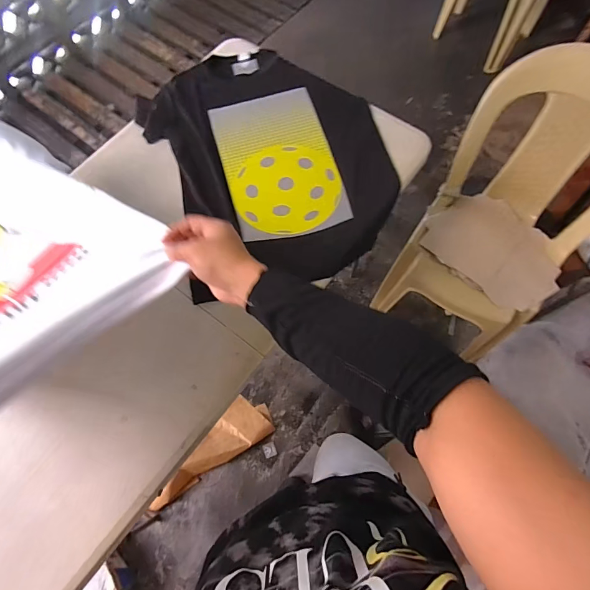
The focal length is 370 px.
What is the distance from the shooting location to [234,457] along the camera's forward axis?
1305mm

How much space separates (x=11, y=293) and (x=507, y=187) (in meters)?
1.267

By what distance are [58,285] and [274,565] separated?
40.6cm

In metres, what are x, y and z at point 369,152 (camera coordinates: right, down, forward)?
(0.163, -0.310, 0.819)

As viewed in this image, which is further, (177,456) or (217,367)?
(217,367)

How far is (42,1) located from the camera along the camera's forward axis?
204.9cm

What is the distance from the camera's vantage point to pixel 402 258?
117.0cm

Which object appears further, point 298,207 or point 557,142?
point 557,142

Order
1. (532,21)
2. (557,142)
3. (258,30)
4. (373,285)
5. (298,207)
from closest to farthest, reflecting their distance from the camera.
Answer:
(298,207)
(557,142)
(373,285)
(532,21)
(258,30)

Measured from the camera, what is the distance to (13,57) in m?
2.074

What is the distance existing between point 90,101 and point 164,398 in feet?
7.186

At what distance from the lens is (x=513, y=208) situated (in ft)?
3.785

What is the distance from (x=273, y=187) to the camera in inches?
31.41

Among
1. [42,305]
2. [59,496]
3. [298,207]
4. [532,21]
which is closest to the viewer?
[42,305]

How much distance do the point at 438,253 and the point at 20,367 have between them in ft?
3.361

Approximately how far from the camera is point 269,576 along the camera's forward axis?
1.051 feet

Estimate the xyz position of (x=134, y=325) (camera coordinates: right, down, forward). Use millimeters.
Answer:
(-288, 55, 654)

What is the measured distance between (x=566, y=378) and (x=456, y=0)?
210.3cm

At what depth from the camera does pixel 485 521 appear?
8.07 inches

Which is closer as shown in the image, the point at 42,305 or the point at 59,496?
the point at 42,305

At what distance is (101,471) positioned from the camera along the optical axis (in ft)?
1.937

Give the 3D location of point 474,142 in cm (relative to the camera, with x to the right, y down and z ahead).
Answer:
(49.6, -42.1, 104.5)

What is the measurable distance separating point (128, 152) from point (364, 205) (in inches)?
21.66
